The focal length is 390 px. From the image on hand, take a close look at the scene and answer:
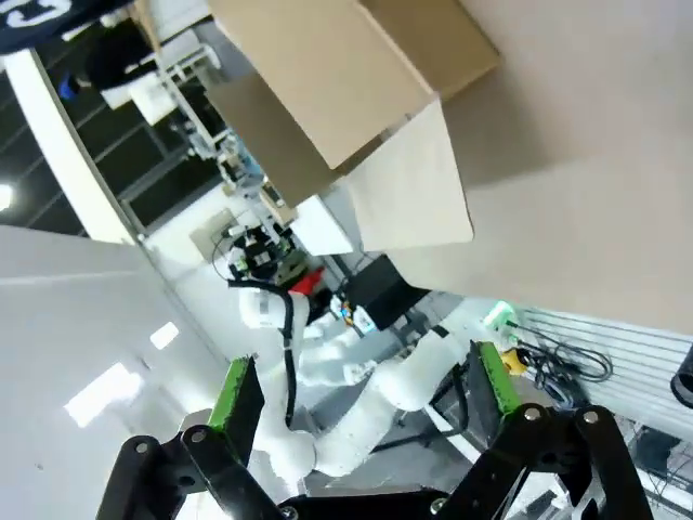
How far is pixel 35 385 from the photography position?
1397 millimetres

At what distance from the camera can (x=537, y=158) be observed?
0.38 m

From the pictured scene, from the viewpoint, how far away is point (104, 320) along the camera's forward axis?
2.42m

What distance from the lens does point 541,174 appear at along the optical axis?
0.39 metres

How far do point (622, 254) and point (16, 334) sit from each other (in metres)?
2.29

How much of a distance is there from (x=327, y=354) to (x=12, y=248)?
2136 mm

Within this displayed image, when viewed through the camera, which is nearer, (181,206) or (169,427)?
(169,427)

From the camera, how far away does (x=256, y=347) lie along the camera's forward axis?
440.7 cm

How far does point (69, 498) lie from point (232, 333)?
3138 mm

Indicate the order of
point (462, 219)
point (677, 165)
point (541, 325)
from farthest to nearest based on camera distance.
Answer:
point (541, 325) > point (462, 219) > point (677, 165)

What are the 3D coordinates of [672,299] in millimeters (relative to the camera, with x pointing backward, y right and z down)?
(-305, 328, 33)

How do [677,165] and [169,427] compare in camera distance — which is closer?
[677,165]

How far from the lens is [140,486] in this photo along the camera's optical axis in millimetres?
74

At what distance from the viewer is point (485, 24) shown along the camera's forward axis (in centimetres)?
32.0

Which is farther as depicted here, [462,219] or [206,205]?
[206,205]

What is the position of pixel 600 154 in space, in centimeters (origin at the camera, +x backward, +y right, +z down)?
(-30.3, 23.0, -10.4)

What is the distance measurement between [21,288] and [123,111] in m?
2.54

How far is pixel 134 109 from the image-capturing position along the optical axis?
344.1 cm

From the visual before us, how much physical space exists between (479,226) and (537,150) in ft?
0.70

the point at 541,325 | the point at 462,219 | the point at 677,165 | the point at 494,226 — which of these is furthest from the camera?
the point at 541,325

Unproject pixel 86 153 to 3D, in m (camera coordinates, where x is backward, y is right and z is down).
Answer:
(-3.305, -2.763, -1.184)

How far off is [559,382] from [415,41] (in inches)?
33.65

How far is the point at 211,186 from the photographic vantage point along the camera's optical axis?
393.6 centimetres
